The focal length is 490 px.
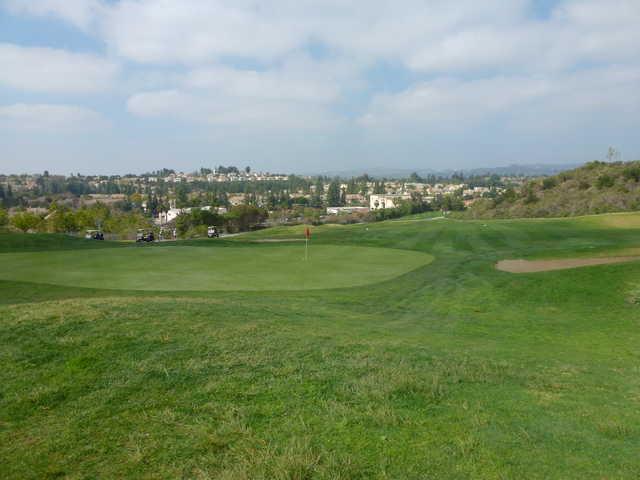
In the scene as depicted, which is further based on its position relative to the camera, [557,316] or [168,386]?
[557,316]

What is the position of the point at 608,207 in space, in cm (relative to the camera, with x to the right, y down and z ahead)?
(4364, -492, 7456)

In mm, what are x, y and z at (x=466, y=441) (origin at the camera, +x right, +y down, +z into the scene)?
(1547, 2127, 5203)

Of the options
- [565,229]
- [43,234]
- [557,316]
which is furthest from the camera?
[565,229]

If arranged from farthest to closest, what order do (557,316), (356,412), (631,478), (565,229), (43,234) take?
(565,229) → (43,234) → (557,316) → (356,412) → (631,478)

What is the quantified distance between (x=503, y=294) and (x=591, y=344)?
639 cm

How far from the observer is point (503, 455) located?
4.96 meters

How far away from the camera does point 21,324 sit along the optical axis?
8.81m

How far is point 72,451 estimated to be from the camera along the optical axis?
4918 millimetres

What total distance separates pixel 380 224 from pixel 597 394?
208ft

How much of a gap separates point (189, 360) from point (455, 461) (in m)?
4.30

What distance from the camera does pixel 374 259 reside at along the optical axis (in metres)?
27.4

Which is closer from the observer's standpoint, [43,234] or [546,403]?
[546,403]

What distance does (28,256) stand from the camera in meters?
26.9

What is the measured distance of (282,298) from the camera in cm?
1708

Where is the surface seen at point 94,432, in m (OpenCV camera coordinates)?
(-2.43, 2.07, 5.31)

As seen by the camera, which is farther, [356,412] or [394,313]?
[394,313]

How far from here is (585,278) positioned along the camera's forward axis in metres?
19.7

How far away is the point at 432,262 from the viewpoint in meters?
26.8

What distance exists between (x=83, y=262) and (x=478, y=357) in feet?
70.5

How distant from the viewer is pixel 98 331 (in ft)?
27.9

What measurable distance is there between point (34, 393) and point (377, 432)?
4.29 metres

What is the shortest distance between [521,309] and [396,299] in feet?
13.9
